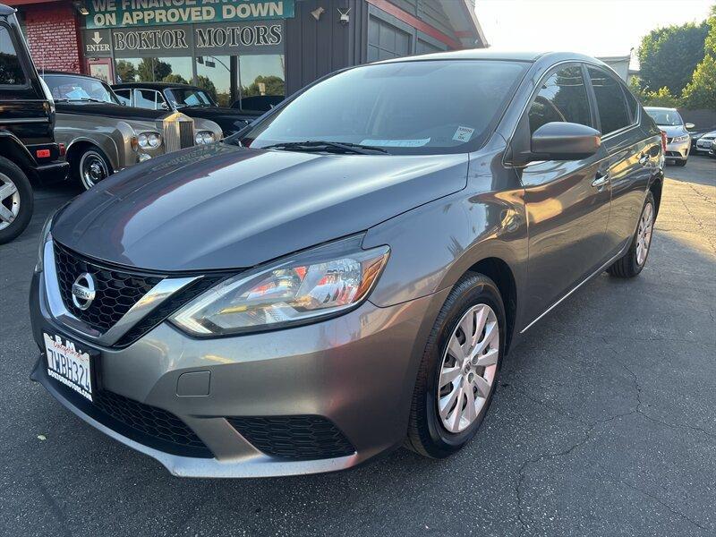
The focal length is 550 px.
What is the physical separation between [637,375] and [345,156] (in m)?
2.02

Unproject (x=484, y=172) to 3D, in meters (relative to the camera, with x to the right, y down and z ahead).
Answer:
(0.52, -0.39, 2.26)

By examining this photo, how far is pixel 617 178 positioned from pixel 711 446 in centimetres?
168

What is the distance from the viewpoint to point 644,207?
4379mm

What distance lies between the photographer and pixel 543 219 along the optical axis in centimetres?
257

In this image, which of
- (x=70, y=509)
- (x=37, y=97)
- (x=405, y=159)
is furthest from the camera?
(x=37, y=97)

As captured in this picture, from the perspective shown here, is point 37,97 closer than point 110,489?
No

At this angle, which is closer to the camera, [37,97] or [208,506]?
[208,506]

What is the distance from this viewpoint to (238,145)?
118 inches

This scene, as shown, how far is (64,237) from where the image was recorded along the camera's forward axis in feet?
6.68

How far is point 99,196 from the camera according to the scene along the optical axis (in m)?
2.32

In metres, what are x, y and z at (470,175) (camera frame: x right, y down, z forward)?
(0.44, -0.37, 2.19)

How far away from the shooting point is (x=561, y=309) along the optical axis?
397 cm

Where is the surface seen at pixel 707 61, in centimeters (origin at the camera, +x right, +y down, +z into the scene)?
(1655, -981, 2620)

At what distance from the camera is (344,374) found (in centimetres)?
165

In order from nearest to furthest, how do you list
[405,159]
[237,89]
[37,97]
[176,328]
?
[176,328]
[405,159]
[37,97]
[237,89]

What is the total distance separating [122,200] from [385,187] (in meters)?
1.04

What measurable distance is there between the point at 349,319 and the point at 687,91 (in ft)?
107

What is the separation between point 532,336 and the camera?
11.4 feet

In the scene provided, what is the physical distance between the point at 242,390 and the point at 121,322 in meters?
0.44

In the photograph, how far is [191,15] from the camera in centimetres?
1191

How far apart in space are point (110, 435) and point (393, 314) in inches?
40.2

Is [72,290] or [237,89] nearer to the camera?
[72,290]
